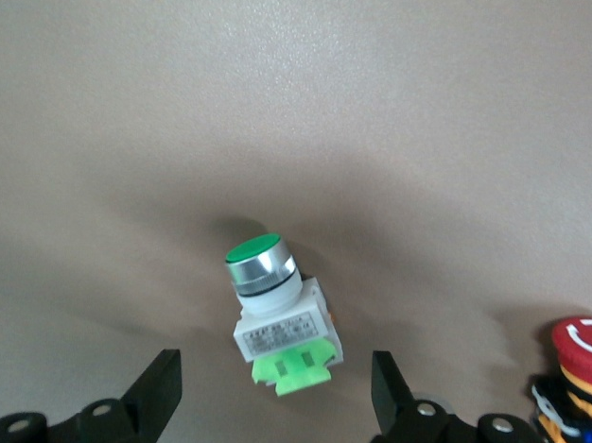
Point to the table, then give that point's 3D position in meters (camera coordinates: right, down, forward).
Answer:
(374, 107), at (0.032, -0.047, 0.151)

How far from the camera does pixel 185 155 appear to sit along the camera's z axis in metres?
0.16

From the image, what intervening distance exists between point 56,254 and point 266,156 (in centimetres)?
10.9

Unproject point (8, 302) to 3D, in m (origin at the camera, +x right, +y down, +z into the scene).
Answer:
(-0.140, 0.039, 0.177)

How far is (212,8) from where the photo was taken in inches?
5.64

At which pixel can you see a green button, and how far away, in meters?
[275,310], 0.147 meters

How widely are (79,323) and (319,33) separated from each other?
173mm

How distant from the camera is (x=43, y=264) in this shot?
172 millimetres

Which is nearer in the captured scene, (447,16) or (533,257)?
(447,16)

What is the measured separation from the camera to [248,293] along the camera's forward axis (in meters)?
0.14

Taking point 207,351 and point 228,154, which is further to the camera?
point 207,351

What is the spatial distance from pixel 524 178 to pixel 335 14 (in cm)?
10.5

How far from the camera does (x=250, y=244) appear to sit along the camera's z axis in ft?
0.52

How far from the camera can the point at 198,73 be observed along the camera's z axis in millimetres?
149

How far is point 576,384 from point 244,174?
175 mm

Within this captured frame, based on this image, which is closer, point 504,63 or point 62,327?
point 504,63

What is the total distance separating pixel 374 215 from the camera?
162 mm

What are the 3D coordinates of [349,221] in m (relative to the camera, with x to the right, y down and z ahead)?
(0.024, 0.000, 0.163)

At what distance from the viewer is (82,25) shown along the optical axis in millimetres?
146
